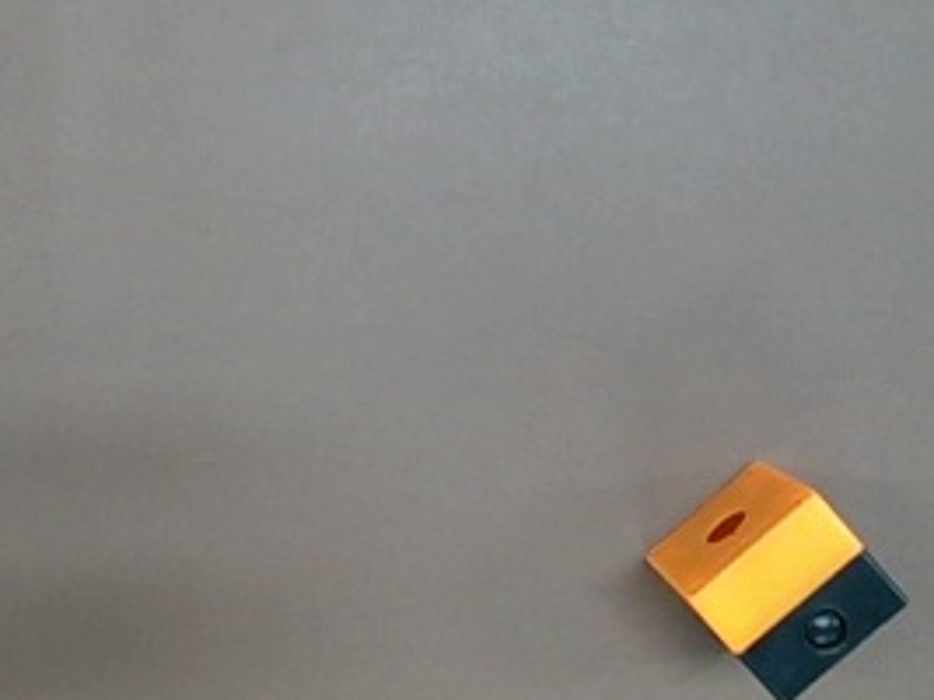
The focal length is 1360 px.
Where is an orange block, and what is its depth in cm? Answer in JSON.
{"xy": [767, 540], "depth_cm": 57.5}
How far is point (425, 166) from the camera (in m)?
0.632
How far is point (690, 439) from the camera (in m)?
0.644
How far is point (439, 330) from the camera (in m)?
0.640
